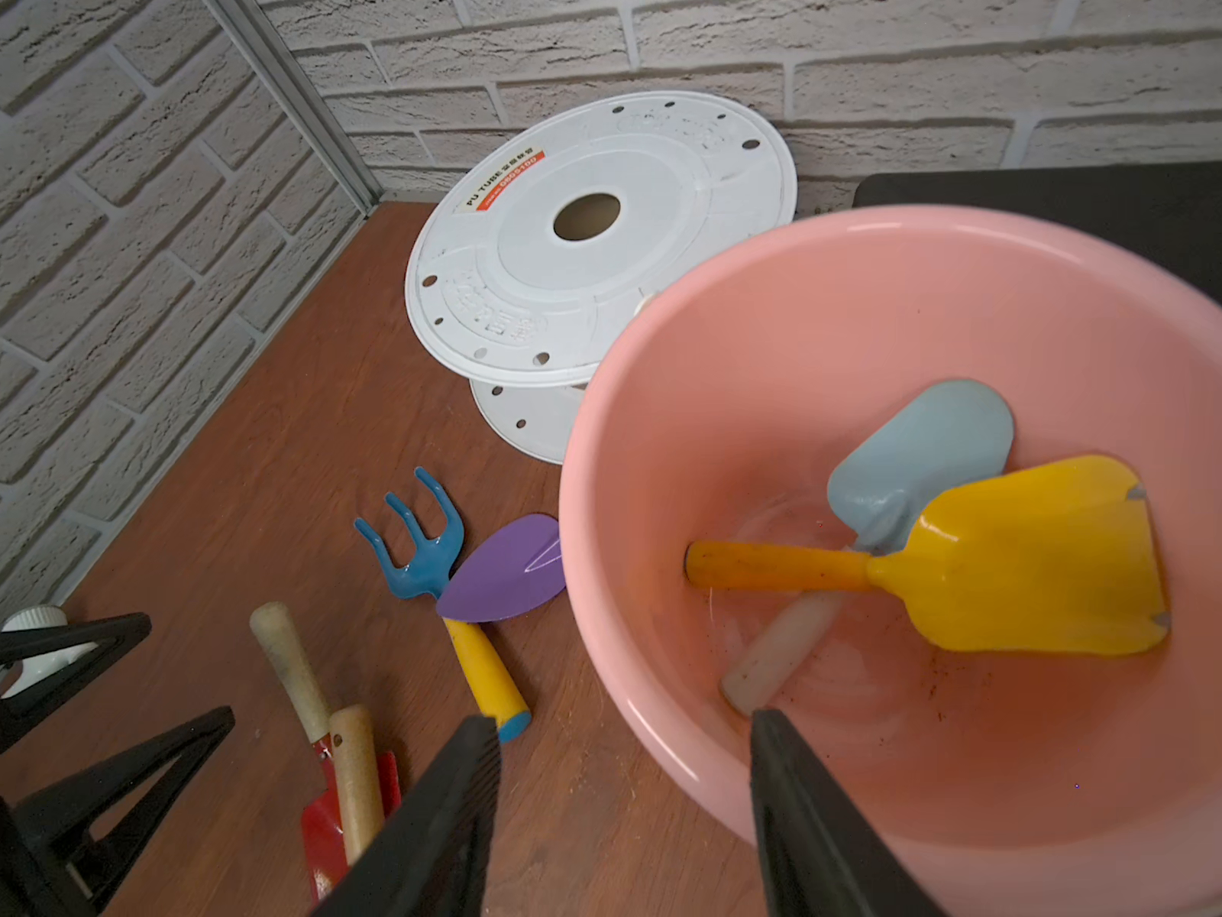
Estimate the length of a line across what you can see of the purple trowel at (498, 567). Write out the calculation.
True size: about 6.0 cm
Edges: (484, 543), (524, 613)
Size in pixels = sqrt((524 - 484)^2 + (613 - 543)^2) = 81 px
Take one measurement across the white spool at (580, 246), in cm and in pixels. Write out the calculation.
True size: about 30.2 cm
Edges: (460, 374), (720, 99)
Size in pixels = sqrt((720 - 460)^2 + (374 - 99)^2) = 378 px
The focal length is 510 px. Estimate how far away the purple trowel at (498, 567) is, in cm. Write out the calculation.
Depth = focal length * true size / size in pixels = 510 * 6.0 / 81 = 37.8 cm
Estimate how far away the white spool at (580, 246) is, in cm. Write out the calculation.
Depth = focal length * true size / size in pixels = 510 * 30.2 / 378 = 40.7 cm
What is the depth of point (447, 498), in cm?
42.2
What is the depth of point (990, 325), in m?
0.214
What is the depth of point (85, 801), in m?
0.235
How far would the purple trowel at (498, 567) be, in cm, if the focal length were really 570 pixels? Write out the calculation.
Depth = focal length * true size / size in pixels = 570 * 6.0 / 81 = 42.2 cm
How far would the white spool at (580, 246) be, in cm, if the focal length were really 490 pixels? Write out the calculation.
Depth = focal length * true size / size in pixels = 490 * 30.2 / 378 = 39.1 cm
